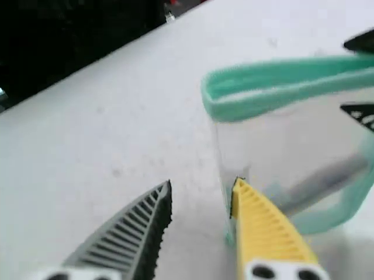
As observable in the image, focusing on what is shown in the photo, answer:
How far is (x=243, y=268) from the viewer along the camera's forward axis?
0.075 metres

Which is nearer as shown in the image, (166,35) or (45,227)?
(45,227)

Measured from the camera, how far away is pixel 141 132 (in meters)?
0.387

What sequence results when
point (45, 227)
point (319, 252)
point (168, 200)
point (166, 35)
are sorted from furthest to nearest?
point (166, 35) > point (45, 227) > point (319, 252) > point (168, 200)

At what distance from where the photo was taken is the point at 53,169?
0.372 meters

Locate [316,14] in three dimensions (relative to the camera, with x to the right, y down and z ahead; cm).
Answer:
(23.6, -23.1, 48.0)

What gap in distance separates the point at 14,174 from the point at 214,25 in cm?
42.2

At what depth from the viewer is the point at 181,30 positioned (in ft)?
1.681

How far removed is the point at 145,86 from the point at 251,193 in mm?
354

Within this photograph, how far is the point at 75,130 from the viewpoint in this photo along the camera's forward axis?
406 mm

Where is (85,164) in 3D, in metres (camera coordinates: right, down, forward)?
(-0.141, 0.033, 0.369)

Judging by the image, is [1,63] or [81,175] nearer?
[81,175]

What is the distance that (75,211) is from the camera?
1.090 feet

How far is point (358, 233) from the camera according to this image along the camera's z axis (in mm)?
270

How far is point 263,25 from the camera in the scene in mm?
484

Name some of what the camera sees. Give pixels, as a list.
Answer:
- grey stick [318,178]

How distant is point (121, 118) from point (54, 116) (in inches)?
4.54

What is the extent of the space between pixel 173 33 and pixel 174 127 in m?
0.229
